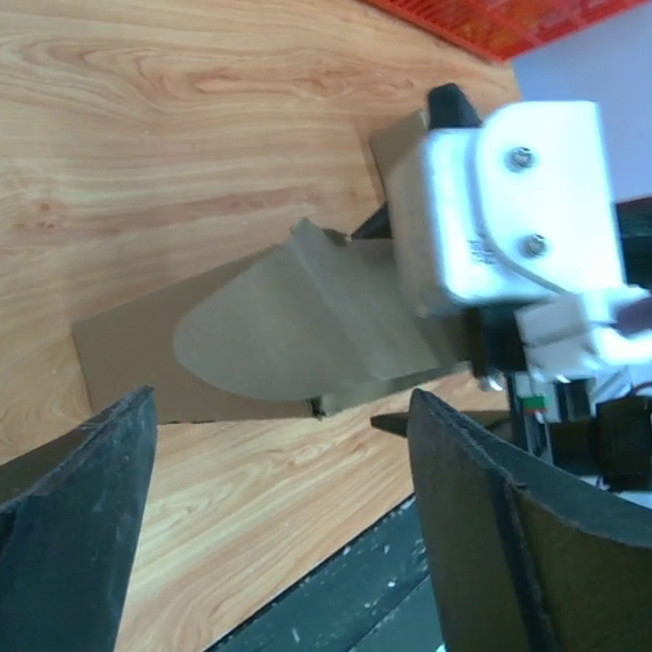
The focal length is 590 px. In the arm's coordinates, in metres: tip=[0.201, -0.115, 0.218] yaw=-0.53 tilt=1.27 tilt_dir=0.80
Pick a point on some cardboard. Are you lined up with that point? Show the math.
Cardboard: pixel (281, 338)
Spot straight below the gripper: (39, 455)
Offset right in the picture ≈ 0.032 m
Offset up in the picture ≈ 0.031 m
Picture right, in the arm's axes = (cos(yaw), sin(yaw)) = (cos(-0.53), sin(-0.53)) = (0.863, -0.506)
Picture up, in the arm's axes = (-sin(yaw), cos(yaw)) = (0.506, 0.863)
Move = offset right × picture right + offset up × picture up = 0.032 × (0.863, -0.506) + 0.031 × (0.506, 0.863) = (0.043, 0.011) m
Goal = tip + move = (0.201, -0.115) + (0.043, 0.011) = (0.244, -0.104) m
Length of the move = √(0.043² + 0.011²) = 0.044 m
Lined up (within 0.02 m)? 0.044 ≥ 0.02, so no
